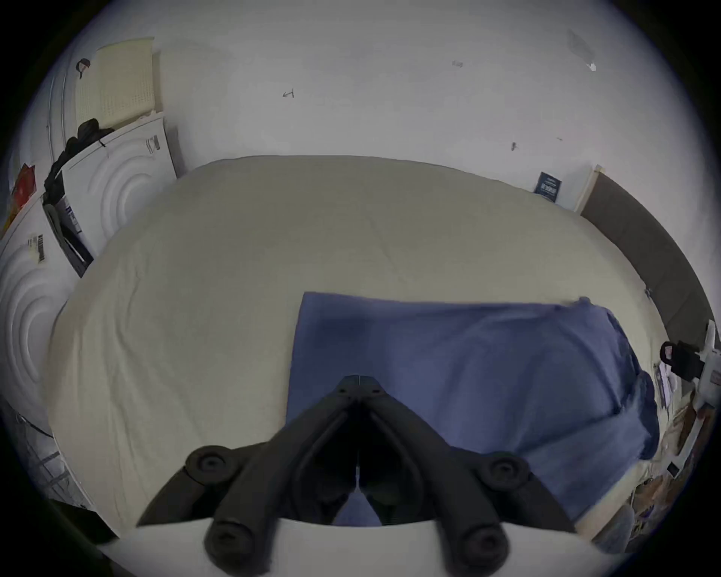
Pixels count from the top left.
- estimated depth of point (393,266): 29.2cm.
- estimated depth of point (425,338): 21.7cm.
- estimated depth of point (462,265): 30.8cm.
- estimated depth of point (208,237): 32.3cm.
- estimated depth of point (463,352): 21.0cm.
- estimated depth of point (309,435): 6.0cm.
